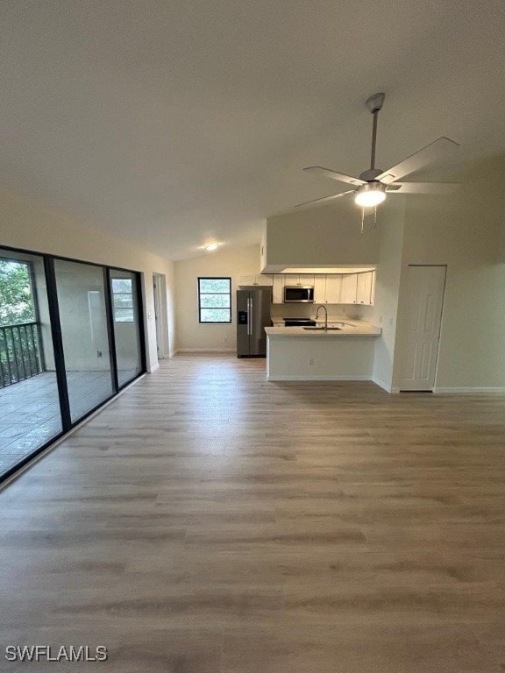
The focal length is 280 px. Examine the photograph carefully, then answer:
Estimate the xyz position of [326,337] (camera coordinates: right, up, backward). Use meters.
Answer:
(1.32, -0.02, -4.95)

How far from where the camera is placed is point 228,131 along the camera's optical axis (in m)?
1.97

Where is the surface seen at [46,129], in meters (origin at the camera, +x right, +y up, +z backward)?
(-1.18, 1.19, -1.59)

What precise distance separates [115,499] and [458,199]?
5.45 metres

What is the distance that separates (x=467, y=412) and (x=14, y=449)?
5.27m

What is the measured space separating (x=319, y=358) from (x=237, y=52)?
428cm

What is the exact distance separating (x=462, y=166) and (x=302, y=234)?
223 cm

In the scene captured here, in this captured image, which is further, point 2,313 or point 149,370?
point 149,370

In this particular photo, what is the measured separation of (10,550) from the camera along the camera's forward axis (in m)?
1.69

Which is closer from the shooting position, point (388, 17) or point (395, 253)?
point (388, 17)

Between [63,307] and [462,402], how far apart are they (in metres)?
5.43

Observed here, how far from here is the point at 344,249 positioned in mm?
4793

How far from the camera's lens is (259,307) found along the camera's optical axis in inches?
259

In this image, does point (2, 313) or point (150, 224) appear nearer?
point (2, 313)

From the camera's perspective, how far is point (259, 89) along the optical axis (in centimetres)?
161

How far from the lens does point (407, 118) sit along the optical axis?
2295 mm

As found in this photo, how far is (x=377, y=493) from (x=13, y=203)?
12.4 feet

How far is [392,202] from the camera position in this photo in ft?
14.2

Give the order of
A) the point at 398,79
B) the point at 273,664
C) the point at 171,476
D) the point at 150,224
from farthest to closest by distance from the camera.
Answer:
1. the point at 150,224
2. the point at 171,476
3. the point at 398,79
4. the point at 273,664

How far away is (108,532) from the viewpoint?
5.96ft

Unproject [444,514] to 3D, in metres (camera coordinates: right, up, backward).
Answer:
(1.37, -1.28, -1.99)

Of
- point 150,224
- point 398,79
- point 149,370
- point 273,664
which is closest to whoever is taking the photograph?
point 273,664

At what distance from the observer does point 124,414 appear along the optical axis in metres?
3.64
